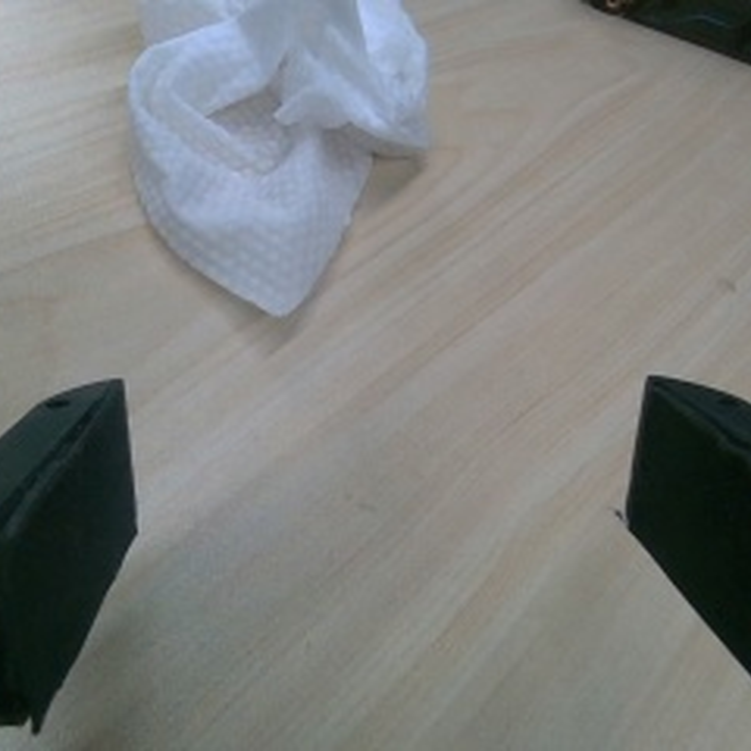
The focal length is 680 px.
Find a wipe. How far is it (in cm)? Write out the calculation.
Position in the image: (276, 86)
Edges: (132, 158), (370, 158)
Apparent span = 370 - 132 = 238 px
True span ≈ 6.7 cm
Distance from the camera = focal length × true span / apparent span = 680 × 6.7 / 238 = 19.1 cm
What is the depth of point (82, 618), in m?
0.080
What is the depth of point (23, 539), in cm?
6.6
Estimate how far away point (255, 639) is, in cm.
12.5
